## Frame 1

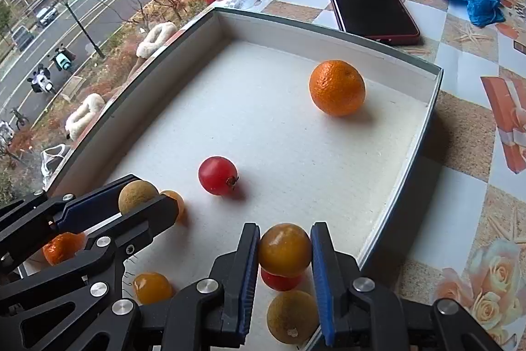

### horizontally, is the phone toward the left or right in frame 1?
Right.

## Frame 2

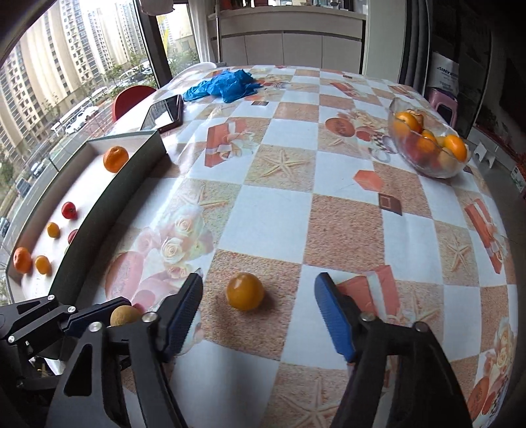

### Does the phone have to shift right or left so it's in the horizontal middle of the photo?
Right.

